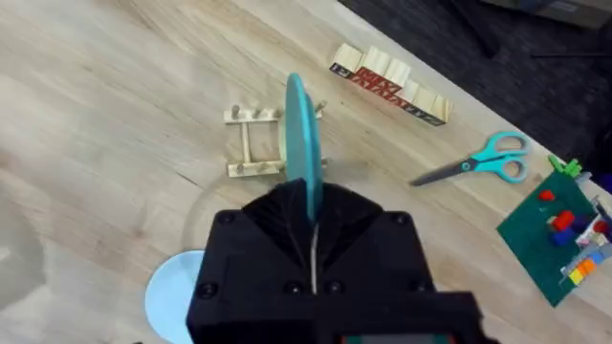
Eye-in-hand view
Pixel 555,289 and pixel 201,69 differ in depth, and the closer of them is pixel 201,69.
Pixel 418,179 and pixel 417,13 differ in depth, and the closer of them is pixel 418,179.
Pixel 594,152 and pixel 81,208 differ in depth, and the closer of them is pixel 81,208.
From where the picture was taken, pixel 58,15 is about 16 inches away.
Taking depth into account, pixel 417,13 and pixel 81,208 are 58 inches apart.
